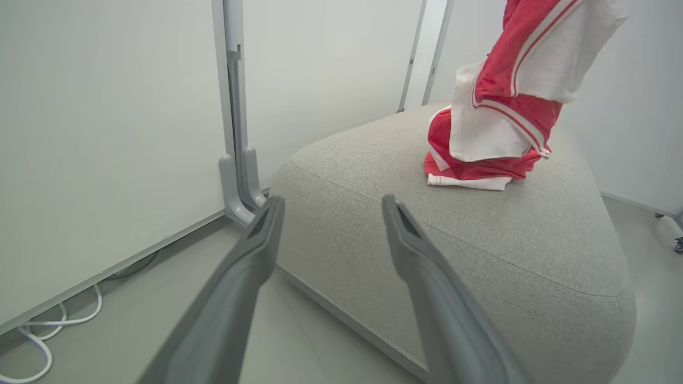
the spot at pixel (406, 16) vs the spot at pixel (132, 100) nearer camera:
The spot at pixel (132, 100).
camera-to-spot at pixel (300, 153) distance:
20 inches.
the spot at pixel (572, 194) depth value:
16 inches.
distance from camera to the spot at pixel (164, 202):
23 inches.
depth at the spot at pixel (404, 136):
22 inches.
